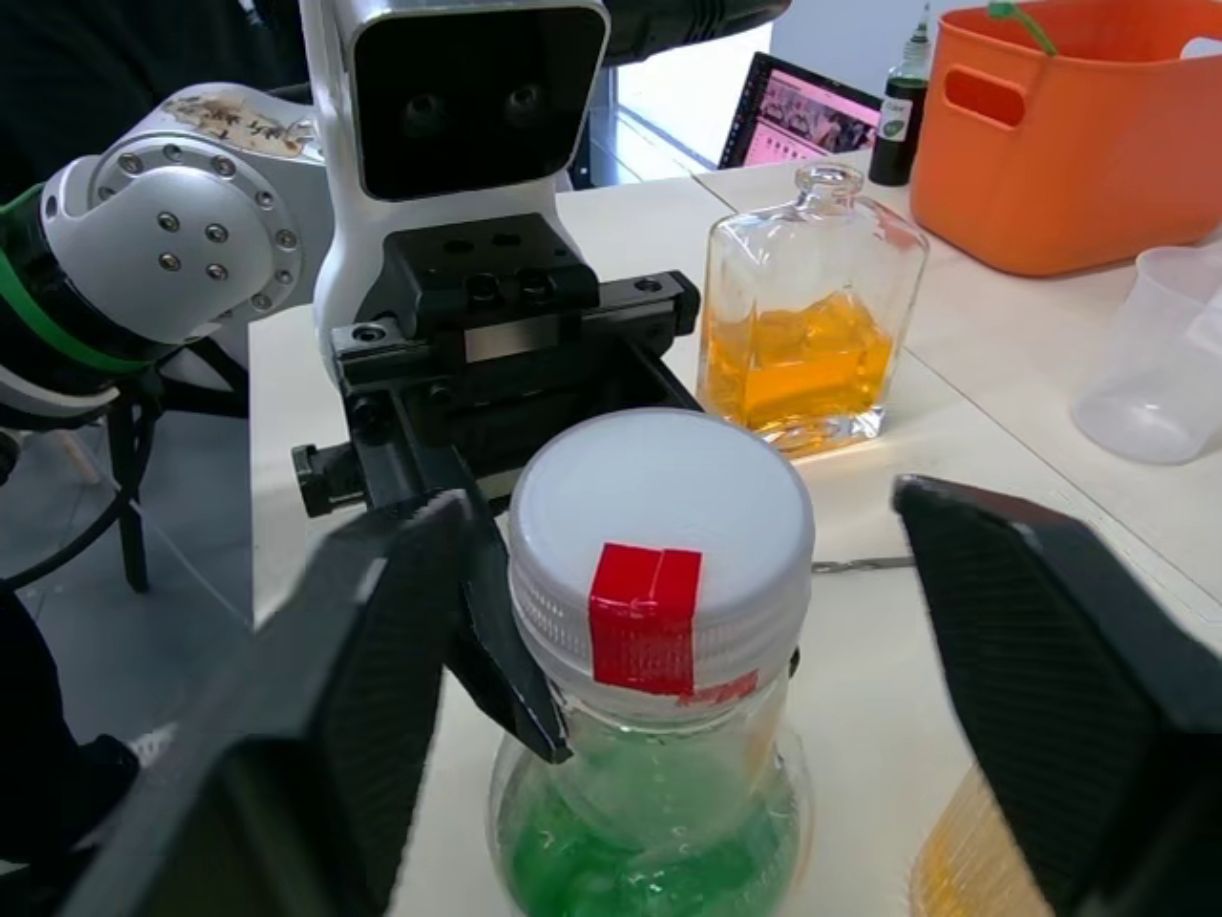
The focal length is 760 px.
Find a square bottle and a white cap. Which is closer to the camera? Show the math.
Square bottle: pixel (802, 344), depth ~ 35.3 cm
White cap: pixel (661, 501), depth ~ 8.5 cm
Compare the depths: 8.5 < 35.3
Answer: white cap
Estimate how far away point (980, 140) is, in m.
0.524
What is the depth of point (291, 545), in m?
0.342
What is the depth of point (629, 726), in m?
0.087
